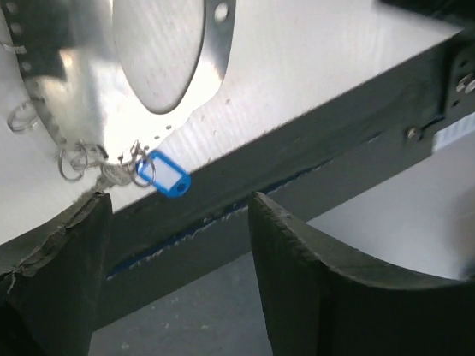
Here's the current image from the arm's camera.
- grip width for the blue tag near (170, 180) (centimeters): 2.1
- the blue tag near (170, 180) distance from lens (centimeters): 25.8
